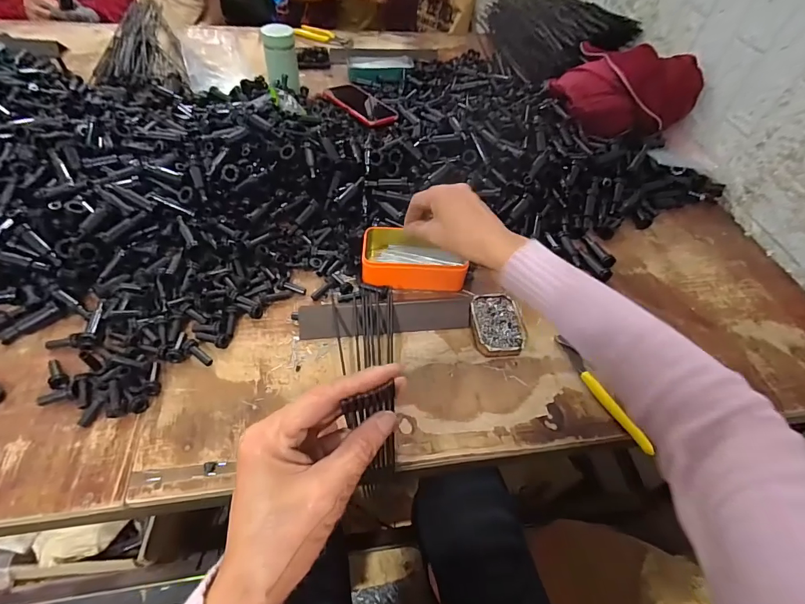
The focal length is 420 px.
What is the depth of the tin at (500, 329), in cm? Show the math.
Edge pixels: (497, 294), (497, 356)
Physical span ≈ 8.2 cm
Span in the image = 356 − 294 = 62 px
Distance from the camera = focal length × physical span ÷ span in the image = 420 × 8.2 ÷ 62 = 55.5 cm
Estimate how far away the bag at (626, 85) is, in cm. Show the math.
Edge pixels: (548, 84), (704, 84)
Physical span ≈ 28.9 cm
Span in the image = 704 − 548 = 156 px
Distance from the camera = focal length × physical span ÷ span in the image = 420 × 28.9 ÷ 156 = 77.8 cm
